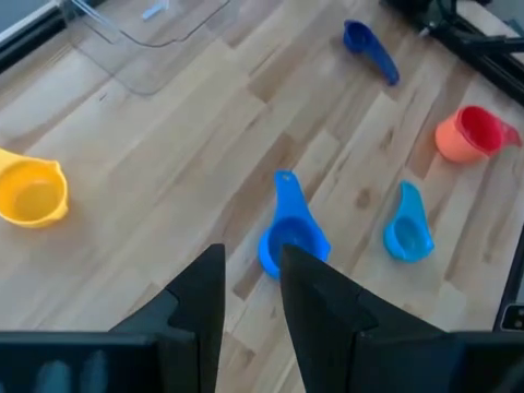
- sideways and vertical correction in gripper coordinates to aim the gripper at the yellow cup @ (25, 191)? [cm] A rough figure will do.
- 23 centimetres left, then 7 centimetres down.
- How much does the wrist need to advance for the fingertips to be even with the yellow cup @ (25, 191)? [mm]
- About 274 millimetres.
